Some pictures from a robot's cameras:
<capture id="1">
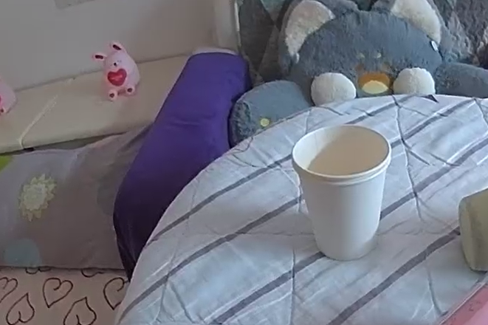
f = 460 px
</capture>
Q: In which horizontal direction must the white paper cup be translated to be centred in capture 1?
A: left
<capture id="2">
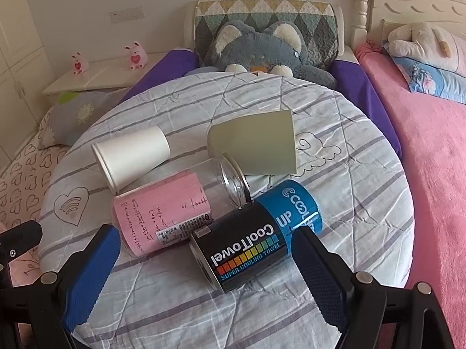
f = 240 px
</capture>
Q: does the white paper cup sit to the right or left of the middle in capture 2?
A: left
